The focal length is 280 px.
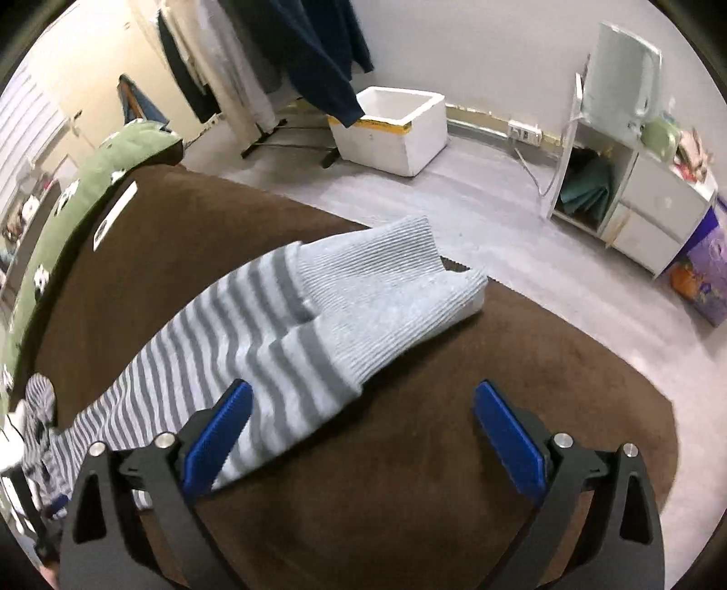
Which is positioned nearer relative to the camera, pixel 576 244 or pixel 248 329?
pixel 248 329

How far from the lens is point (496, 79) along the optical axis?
59.7 cm

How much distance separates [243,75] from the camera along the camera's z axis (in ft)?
1.916

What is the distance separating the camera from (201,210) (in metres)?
0.251

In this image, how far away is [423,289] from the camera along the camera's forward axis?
132 millimetres

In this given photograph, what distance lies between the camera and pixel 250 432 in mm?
121

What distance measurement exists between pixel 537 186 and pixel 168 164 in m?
1.091

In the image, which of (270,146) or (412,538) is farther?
(270,146)

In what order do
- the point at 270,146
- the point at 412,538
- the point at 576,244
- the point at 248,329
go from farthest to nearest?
1. the point at 270,146
2. the point at 576,244
3. the point at 248,329
4. the point at 412,538

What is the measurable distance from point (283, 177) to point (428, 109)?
0.614 metres

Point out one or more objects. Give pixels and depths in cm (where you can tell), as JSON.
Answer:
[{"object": "green cover", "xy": [114, 154]}, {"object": "striped sleeve", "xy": [227, 363], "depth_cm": 14.6}, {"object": "floor", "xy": [500, 218], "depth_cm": 69.7}, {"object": "blanket", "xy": [409, 454], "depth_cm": 11.1}, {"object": "white cabinet", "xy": [636, 204]}, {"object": "white foam box", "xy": [391, 132], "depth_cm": 69.6}]

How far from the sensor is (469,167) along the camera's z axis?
0.805m

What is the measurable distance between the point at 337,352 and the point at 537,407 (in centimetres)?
9.7

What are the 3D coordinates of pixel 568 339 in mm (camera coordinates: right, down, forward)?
(112, 21, 121)

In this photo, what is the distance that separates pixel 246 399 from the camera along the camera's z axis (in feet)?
0.337

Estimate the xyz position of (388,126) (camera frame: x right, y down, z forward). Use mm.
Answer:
(75, -499, 682)

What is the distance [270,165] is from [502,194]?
0.937 meters

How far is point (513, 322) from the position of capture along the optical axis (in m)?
0.133
